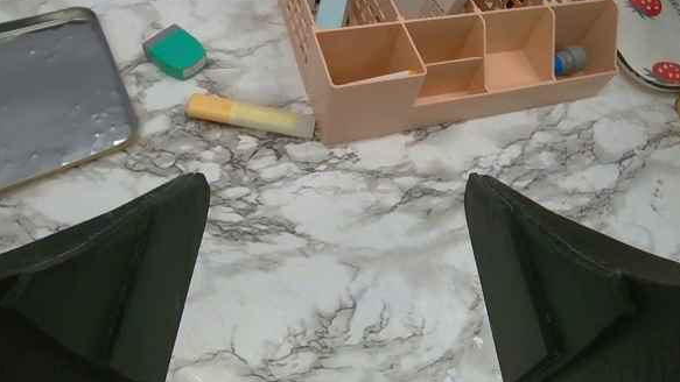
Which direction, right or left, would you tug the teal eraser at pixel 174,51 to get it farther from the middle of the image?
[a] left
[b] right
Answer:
[a]
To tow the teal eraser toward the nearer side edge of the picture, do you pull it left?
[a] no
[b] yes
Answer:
[b]
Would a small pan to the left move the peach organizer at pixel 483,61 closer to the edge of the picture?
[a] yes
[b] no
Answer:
[a]
